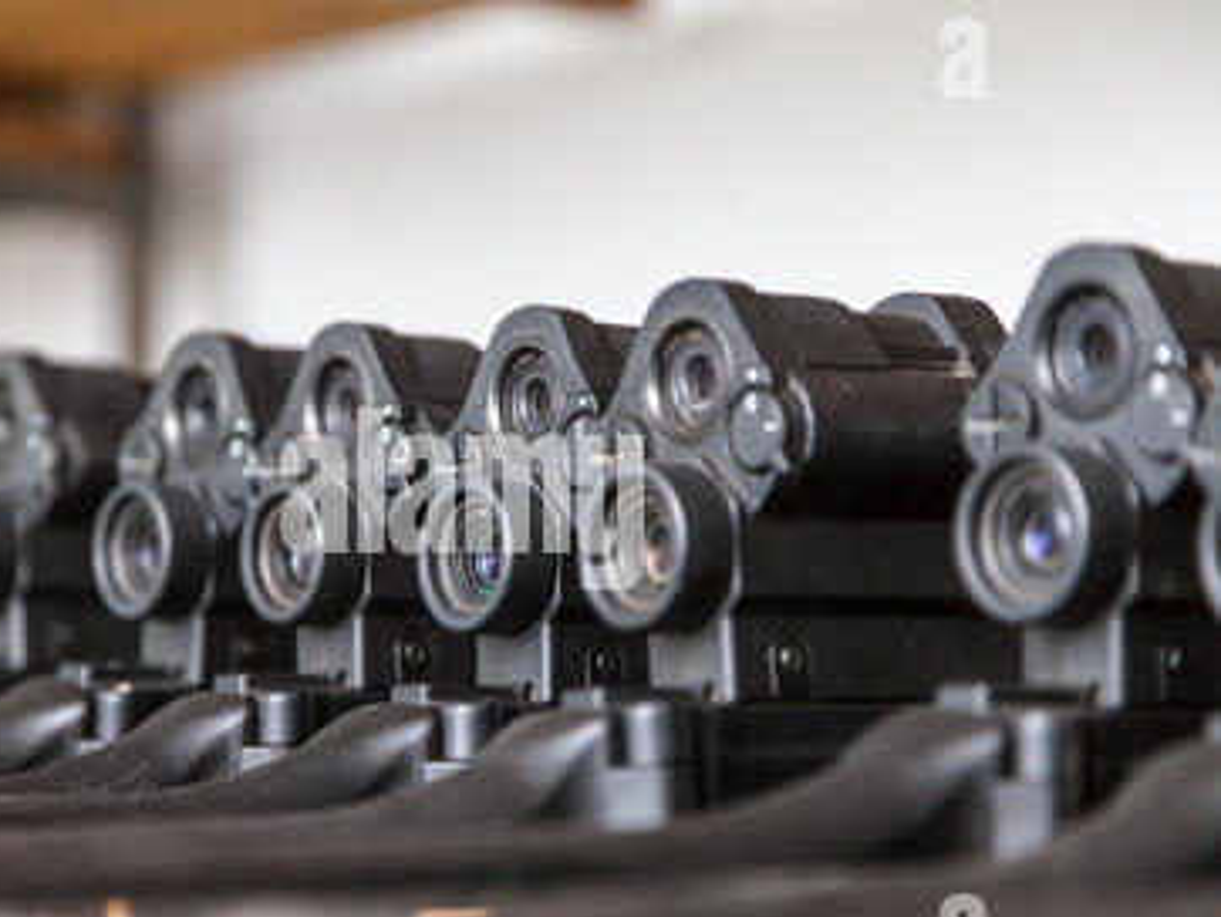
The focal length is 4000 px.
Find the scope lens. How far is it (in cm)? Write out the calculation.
Pixel: (1027, 534)
Edges: (1027, 463), (1027, 605)
Size in pixels = 605 - 463 = 142 px
Physical size ~ 2.5 cm
Distance from the camera = focal length * physical size / size in pixels = 4000 * 2.5 / 142 = 70.4 cm
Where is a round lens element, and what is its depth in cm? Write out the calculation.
Pixel: (1043, 534)
Edges: (969, 584), (1121, 483)
Size in pixels = sqrt((1121 - 969)**2 + (584 - 483)**2) = 182 px
Physical size ~ 3.3 cm
Distance from the camera = focal length * physical size / size in pixels = 4000 * 3.3 / 182 = 72.5 cm
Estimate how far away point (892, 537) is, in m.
0.79
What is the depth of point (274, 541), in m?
0.88
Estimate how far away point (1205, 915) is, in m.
0.62
